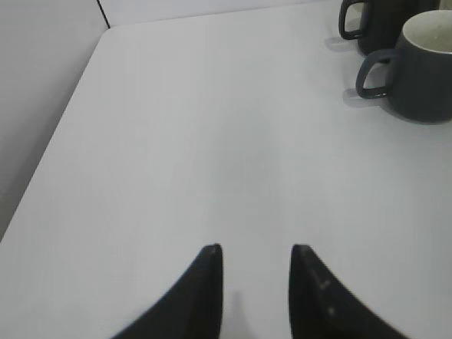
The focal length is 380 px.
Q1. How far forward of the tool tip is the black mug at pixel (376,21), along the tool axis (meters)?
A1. 0.380 meters

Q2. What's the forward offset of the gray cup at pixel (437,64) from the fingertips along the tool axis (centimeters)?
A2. 25.2 centimeters

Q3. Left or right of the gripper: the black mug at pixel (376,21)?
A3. right

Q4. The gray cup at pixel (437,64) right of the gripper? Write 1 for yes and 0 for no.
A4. 1

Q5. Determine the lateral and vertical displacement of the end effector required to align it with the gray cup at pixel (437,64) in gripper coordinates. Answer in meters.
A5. right: 0.166 meters and up: 0.043 meters

